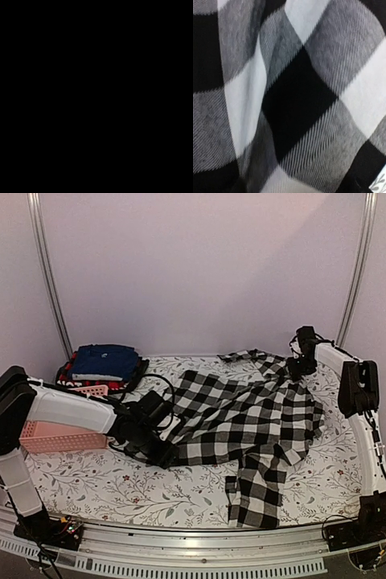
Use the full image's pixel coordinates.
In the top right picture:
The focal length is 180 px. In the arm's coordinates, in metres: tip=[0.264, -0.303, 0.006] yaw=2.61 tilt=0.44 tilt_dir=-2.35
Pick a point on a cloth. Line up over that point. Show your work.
Cloth: pixel (287, 95)
Where the gripper would land: (297, 188)
Offset right in the image: about -0.005 m
Offset up in the image: about 0.053 m
Image right, in the arm's axes = (cos(yaw), sin(yaw)) = (cos(2.61), sin(2.61)) = (-0.862, 0.507)
Image up, in the arm's axes = (-sin(yaw), cos(yaw)) = (-0.507, -0.862)
Move = offset right * image right + offset up * image up = -0.005 * (-0.862, 0.507) + 0.053 * (-0.507, -0.862) = (-0.023, -0.048) m
Target = tip + move = (0.264, -0.303) + (-0.023, -0.048) = (0.241, -0.351) m
Distance to move = sqrt((-0.023)^2 + (-0.048)^2) = 0.053 m
Lined up before the move (within 0.02 m)? 0.053 >= 0.02, so no
